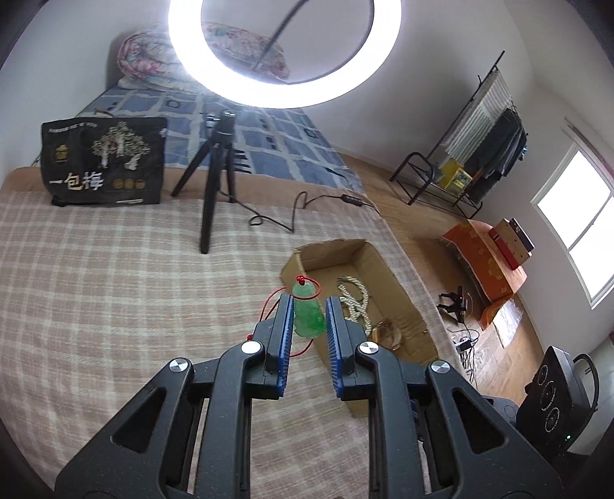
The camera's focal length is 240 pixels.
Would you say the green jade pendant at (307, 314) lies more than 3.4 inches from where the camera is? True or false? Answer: True.
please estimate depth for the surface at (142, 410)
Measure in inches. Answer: 1.7
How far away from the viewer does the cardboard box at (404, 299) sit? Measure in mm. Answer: 375
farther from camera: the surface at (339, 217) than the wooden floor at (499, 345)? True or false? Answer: False.
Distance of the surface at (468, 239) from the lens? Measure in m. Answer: 1.423
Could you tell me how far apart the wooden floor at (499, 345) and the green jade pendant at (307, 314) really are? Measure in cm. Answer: 185.0
